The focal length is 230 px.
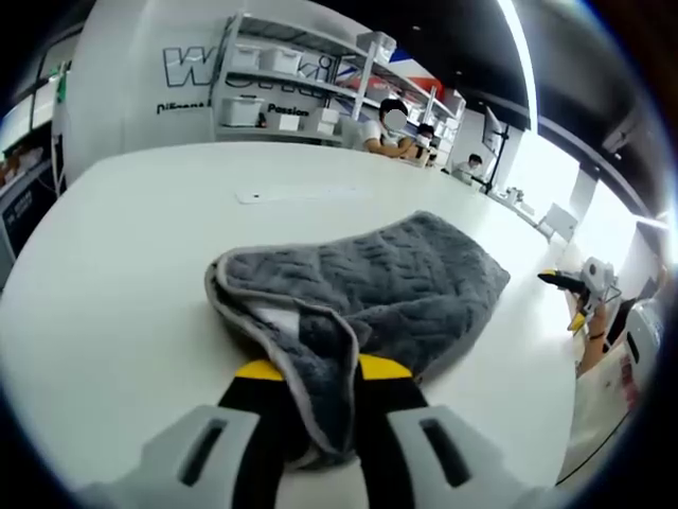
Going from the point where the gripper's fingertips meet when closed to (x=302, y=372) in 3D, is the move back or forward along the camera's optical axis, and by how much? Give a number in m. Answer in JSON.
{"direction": "back", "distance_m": 0.025}

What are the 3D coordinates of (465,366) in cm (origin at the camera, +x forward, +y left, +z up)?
(16.5, -12.8, -10.7)

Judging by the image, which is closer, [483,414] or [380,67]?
[483,414]

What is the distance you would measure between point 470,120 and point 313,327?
5.823m

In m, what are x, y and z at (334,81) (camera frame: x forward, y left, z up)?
(2.262, -0.027, 2.251)

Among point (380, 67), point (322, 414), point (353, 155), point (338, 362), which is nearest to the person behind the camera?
point (322, 414)

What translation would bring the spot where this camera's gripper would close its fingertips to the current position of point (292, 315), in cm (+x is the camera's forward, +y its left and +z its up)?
(0.0, 2.0, 1.5)

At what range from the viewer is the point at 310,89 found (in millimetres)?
2074

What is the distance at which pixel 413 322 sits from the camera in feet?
0.464

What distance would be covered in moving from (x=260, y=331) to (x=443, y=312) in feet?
0.420

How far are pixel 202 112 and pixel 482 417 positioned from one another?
8.076ft

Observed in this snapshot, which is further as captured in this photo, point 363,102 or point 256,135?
point 363,102

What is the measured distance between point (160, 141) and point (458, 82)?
5.040m

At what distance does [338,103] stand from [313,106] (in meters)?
0.365

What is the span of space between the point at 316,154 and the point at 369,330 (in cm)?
81.2

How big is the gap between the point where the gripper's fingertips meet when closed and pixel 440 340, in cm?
8.0

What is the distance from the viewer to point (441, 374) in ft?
0.509

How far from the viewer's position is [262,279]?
0.496 ft

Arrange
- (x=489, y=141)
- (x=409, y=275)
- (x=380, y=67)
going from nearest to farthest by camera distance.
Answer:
(x=409, y=275)
(x=489, y=141)
(x=380, y=67)

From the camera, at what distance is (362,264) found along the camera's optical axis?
195 mm

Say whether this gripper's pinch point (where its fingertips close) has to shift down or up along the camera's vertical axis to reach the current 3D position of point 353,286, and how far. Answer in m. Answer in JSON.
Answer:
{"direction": "up", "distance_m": 0.025}

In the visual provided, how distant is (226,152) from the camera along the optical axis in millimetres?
602

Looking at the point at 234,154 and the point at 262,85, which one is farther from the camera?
the point at 262,85

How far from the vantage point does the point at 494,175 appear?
5.329ft

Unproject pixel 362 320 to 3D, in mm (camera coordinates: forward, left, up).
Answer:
(139, -20, -43)

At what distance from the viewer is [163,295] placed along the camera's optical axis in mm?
154

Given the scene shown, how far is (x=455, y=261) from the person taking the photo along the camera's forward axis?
0.224 m
